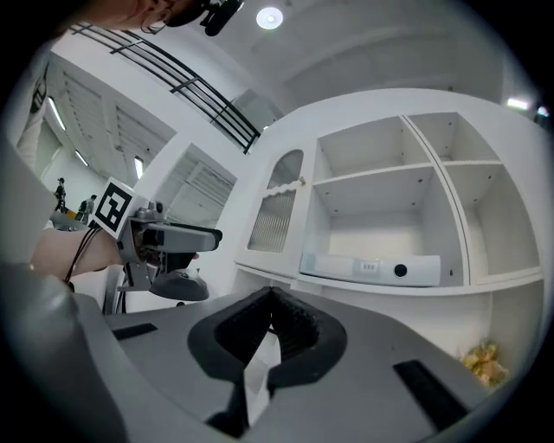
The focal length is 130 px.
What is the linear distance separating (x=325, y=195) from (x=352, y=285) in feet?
1.113

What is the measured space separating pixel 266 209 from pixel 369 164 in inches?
23.81

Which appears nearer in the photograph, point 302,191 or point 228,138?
point 302,191

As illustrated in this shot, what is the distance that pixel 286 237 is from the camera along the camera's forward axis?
41.4 centimetres

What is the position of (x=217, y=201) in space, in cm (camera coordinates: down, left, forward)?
(-49.9, 138.8, 298.6)

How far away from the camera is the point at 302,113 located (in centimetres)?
156.0

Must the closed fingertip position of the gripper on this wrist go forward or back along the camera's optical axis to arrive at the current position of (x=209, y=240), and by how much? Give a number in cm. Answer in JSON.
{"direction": "forward", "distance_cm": 7.1}

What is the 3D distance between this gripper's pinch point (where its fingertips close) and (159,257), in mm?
188

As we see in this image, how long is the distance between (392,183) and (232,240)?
1.105 metres

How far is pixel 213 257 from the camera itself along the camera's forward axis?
1.189 meters

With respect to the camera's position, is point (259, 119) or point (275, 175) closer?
point (275, 175)

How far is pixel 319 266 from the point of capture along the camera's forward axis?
0.306 m

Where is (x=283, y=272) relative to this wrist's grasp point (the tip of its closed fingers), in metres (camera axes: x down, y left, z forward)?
(0.089, -0.030, 0.248)

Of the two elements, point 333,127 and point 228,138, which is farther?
point 228,138

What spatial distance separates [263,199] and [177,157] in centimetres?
132.9

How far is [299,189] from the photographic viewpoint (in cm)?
46.4

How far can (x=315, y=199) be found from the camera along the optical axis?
0.452 metres

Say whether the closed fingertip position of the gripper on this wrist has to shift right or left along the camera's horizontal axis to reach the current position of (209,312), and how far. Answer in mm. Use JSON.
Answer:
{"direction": "left", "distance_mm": 31}

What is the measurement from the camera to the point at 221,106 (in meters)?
1.781

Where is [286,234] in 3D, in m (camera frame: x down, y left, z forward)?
(0.040, -0.035, 0.420)

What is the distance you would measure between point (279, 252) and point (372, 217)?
0.424 metres

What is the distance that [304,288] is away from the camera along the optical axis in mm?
357

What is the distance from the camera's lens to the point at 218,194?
2.696m

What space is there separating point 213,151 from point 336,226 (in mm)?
1720

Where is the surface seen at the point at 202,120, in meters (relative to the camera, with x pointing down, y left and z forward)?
(-1.352, 0.975, 1.350)

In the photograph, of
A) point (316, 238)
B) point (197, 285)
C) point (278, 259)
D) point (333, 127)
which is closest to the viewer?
point (278, 259)

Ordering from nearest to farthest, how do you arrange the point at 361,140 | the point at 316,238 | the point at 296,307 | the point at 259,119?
the point at 296,307 → the point at 316,238 → the point at 361,140 → the point at 259,119
